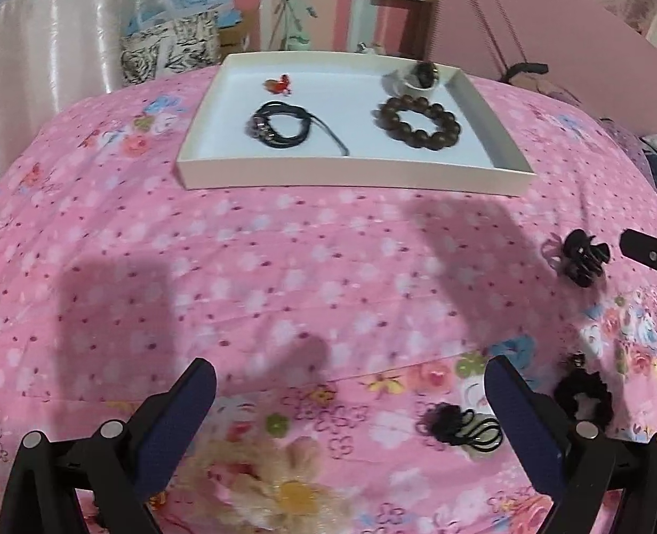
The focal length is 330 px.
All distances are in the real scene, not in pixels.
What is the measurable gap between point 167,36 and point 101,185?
477 mm

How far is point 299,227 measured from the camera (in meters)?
0.26

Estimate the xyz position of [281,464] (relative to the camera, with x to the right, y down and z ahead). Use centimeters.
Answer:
(-2.8, 11.1, 16.1)

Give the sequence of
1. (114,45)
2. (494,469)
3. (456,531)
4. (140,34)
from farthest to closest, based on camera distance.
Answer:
(140,34), (114,45), (494,469), (456,531)

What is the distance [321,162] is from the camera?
0.841 ft

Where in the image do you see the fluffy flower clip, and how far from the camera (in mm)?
(283, 494), 151 mm

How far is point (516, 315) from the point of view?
0.22m

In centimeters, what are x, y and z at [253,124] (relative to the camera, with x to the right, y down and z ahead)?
(-7.7, -14.2, 30.2)

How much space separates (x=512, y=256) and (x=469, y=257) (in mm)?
45

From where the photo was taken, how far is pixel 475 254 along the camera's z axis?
0.828 feet

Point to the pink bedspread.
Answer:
(294, 276)

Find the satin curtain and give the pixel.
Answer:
[29, 104]

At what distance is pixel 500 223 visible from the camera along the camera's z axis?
27.4 cm

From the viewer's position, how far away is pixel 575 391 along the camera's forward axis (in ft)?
0.58

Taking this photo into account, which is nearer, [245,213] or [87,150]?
[245,213]

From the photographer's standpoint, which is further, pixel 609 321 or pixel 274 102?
pixel 274 102

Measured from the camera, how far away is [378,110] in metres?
0.36

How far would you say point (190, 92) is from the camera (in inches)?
13.74

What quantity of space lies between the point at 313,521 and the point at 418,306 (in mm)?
157

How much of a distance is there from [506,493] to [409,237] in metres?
0.20
